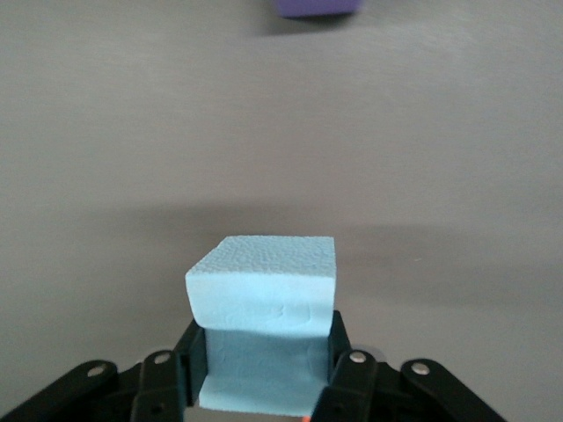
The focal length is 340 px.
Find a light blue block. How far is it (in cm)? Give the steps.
Pixel: (260, 290)
Edges: (198, 323), (330, 327)
Size in the image = sqrt((330 - 198)^2 + (327 - 323)^2) = 132 px
True size ≈ 5.4 cm
Distance from the camera = focal length * true size / size in the image = 340 * 5.4 / 132 = 13.9 cm
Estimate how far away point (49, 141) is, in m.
0.31
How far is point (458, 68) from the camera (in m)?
0.26
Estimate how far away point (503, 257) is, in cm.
29.5
